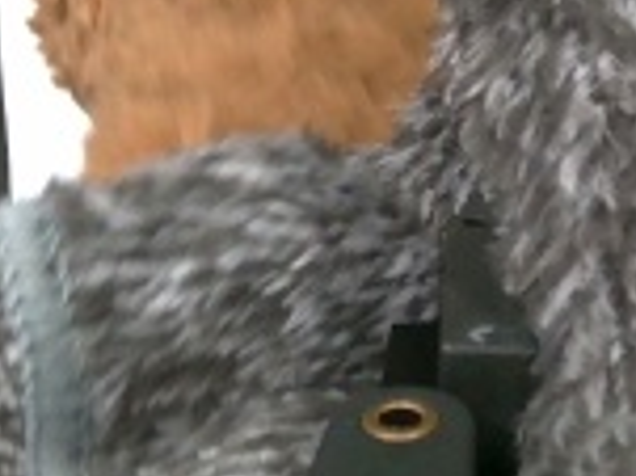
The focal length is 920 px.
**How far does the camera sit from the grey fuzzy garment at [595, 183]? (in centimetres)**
7.6 centimeters

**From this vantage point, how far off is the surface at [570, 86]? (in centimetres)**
7.8 centimeters

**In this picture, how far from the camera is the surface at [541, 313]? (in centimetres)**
7.7 centimeters

